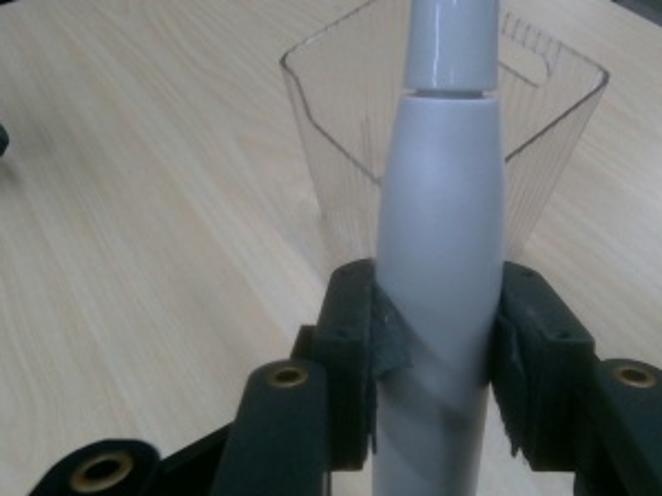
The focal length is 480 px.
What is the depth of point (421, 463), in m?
0.095
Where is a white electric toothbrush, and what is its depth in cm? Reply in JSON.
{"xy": [441, 226], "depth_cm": 8.3}
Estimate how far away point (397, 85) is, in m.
0.267
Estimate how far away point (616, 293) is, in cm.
26.7
